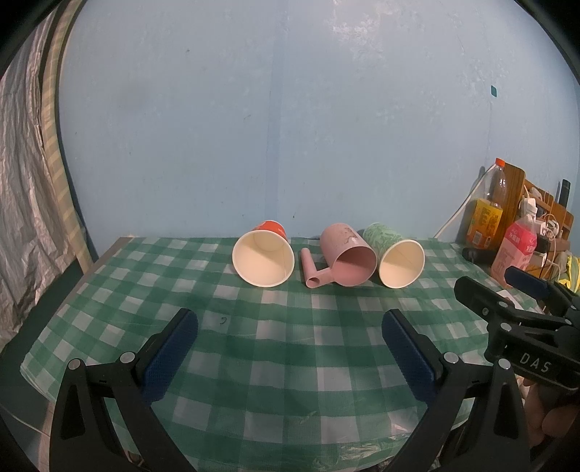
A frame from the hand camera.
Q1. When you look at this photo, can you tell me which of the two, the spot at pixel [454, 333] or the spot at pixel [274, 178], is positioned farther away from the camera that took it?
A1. The spot at pixel [274, 178] is the more distant one.

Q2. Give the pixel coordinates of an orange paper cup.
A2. [264, 258]

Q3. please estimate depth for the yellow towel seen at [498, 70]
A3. I can't see the yellow towel here.

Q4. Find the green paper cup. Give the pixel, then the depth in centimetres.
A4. [395, 254], 38.0 cm

